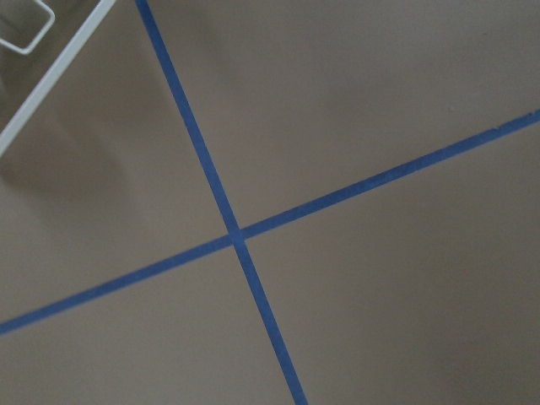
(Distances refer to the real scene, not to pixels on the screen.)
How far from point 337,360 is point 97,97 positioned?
0.300 m

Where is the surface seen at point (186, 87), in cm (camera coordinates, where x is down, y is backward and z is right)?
(-10.0, -33.3, -7.2)

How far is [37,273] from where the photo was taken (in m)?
0.334

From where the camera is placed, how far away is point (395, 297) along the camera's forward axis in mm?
323

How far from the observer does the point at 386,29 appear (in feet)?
1.075

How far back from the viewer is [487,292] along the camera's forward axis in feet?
1.049

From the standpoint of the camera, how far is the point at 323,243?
12.82 inches

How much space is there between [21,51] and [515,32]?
40.9cm

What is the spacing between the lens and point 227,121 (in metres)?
0.331

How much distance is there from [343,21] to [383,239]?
185mm

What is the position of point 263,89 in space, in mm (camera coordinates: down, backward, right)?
(-97, -330, -6)

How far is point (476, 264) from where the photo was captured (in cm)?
32.0

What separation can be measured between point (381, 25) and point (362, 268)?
203mm

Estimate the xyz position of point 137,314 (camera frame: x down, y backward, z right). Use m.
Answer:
(0.092, -0.330, -0.112)

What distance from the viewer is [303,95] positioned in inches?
12.95

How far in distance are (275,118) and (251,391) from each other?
22.8cm

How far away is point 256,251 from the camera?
32.8 cm

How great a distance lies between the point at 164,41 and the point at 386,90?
0.191m
